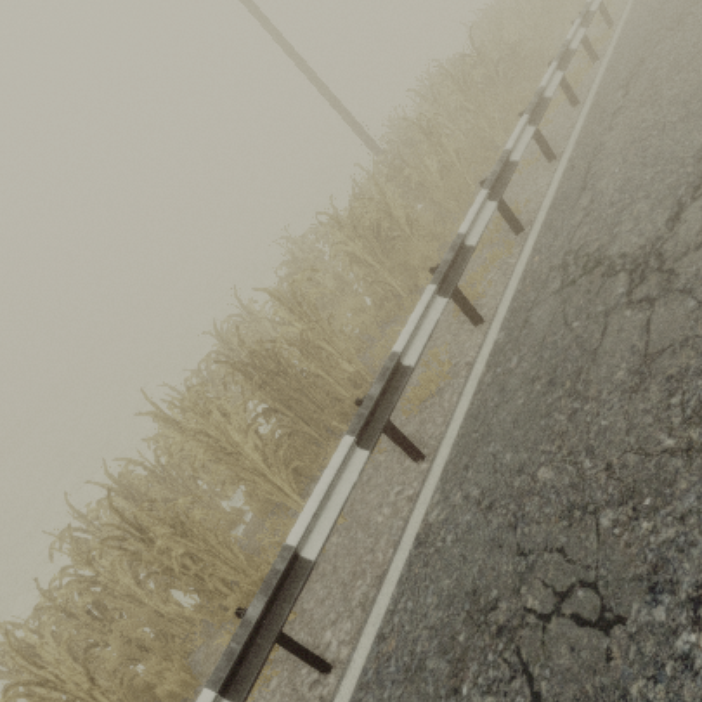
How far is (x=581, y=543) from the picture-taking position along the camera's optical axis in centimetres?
315

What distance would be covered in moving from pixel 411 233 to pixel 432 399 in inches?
145

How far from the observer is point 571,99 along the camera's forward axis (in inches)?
391

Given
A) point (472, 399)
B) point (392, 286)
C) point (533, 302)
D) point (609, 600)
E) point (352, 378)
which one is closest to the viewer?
point (609, 600)

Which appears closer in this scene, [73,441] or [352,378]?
[352,378]

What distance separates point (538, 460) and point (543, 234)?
371 centimetres

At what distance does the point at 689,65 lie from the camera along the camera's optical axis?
23.4ft

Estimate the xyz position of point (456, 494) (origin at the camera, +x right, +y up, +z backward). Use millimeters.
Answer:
(859, -1160, -4360)

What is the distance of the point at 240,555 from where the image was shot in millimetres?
5770

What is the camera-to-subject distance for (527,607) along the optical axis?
10.2 feet

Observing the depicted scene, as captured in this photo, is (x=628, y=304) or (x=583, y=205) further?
(x=583, y=205)

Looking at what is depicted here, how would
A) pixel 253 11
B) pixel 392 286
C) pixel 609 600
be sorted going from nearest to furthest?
pixel 609 600
pixel 392 286
pixel 253 11

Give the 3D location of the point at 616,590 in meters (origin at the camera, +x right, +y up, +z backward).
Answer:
(1.40, -1.26, -2.79)

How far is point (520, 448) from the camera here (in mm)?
4172

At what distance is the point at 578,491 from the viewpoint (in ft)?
11.3

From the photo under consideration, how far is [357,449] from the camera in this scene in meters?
4.66

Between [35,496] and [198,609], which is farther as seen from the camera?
[35,496]

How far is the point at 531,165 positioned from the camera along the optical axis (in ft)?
31.0

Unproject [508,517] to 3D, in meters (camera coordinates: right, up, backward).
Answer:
(1.10, -1.16, -3.74)

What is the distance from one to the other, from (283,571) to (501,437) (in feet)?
6.52
